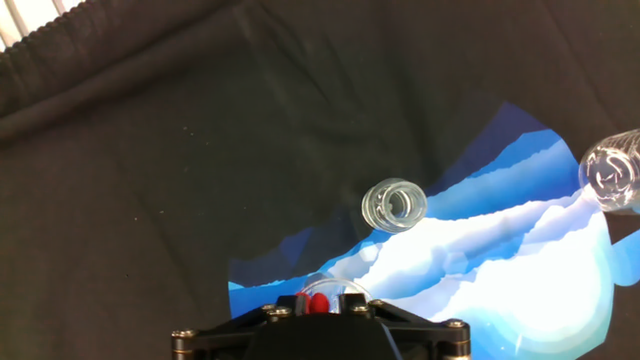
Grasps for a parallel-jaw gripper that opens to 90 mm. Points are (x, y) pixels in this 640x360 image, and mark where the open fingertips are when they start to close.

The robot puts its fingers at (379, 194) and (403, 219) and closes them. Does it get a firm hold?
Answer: No

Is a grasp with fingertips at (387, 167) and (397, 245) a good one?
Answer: Yes

